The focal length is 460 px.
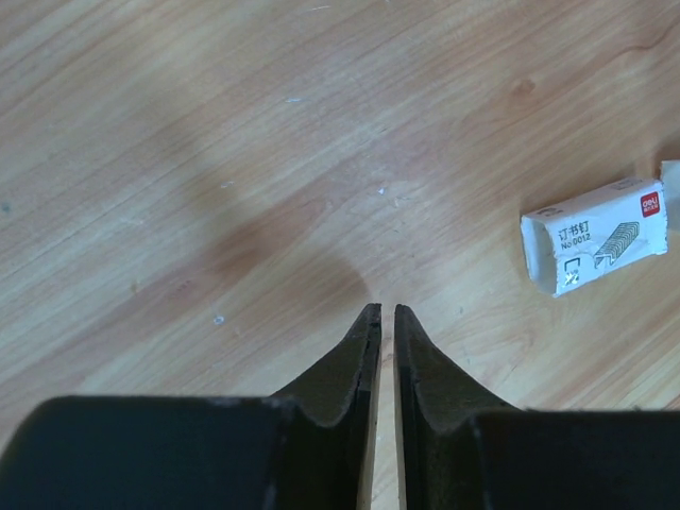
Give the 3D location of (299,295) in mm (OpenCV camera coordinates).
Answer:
(-14, 14, 161)

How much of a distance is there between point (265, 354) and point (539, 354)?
11.9cm

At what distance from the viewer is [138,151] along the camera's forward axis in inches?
5.41

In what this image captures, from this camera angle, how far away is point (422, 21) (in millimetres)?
145

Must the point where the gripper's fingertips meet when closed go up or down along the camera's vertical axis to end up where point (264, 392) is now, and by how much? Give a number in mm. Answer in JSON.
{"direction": "down", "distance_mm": 31}

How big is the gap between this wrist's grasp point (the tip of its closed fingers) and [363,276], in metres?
0.020

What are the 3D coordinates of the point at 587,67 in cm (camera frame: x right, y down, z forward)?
(9.2, -7.0, 16.2)

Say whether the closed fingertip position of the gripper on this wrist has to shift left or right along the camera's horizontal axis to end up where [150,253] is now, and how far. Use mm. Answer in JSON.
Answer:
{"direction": "left", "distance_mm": 72}

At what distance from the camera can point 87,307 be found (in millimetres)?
146

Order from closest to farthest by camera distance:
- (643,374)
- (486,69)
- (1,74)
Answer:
(1,74) → (486,69) → (643,374)

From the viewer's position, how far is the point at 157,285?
5.86 inches

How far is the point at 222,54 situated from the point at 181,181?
0.038 metres

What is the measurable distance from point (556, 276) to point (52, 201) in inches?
6.41

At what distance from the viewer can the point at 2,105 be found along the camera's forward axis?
5.02 inches

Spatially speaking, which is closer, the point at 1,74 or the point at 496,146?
the point at 1,74

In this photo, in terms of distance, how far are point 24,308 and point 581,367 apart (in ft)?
0.710

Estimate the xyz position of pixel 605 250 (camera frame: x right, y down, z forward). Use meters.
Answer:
(0.101, -0.002, 0.164)

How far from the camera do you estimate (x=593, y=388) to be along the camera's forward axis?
21.0cm

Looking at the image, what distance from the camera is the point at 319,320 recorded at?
16.5cm

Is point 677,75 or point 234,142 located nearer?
point 234,142

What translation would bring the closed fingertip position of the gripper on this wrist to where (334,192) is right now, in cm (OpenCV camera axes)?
(-1.7, -3.9, 0.5)

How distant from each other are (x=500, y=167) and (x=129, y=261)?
0.423 ft

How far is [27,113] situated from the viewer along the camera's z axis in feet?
0.423

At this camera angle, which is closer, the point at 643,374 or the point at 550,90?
the point at 550,90

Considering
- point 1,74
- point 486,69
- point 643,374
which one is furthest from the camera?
point 643,374

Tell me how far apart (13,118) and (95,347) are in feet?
0.224

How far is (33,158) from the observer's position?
13.2 cm
